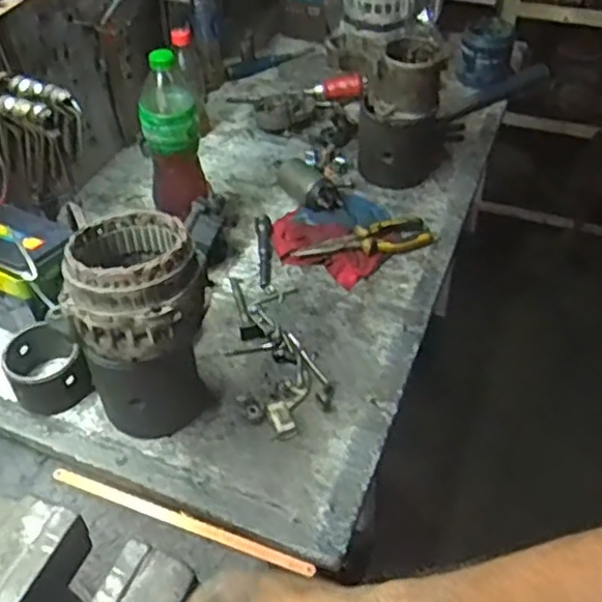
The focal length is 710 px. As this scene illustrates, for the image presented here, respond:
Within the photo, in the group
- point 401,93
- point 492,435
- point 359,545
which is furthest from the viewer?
point 492,435

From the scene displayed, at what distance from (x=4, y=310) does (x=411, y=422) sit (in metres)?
1.478

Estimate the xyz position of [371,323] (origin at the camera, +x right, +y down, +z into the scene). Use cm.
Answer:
(9.2, 2.9, 93.6)

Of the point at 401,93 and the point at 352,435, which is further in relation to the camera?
the point at 401,93

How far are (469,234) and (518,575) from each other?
2.160 meters

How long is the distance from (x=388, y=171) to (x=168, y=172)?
13.94 inches

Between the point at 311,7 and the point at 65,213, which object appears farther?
the point at 311,7

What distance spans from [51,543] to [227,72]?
3.550 ft

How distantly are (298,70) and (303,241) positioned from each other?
0.532 metres

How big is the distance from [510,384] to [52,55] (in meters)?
1.568

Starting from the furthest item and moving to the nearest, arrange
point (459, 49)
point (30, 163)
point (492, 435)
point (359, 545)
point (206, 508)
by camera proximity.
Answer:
1. point (492, 435)
2. point (359, 545)
3. point (459, 49)
4. point (30, 163)
5. point (206, 508)

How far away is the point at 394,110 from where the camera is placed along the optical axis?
3.395 ft

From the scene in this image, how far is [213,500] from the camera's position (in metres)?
0.769

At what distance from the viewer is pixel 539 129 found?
2.221 m

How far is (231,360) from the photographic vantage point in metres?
0.891

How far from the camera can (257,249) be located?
1.024m

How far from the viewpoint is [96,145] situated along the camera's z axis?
3.769ft

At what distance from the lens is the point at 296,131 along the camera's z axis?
124.2 centimetres

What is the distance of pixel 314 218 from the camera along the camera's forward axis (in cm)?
105.3

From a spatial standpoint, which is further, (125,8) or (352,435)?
(125,8)

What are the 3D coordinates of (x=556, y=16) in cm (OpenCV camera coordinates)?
(70.2, -78.3, 190.3)

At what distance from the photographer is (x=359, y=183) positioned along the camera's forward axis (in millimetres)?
1145

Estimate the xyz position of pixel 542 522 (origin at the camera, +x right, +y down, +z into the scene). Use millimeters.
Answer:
(658, 601, 2014)
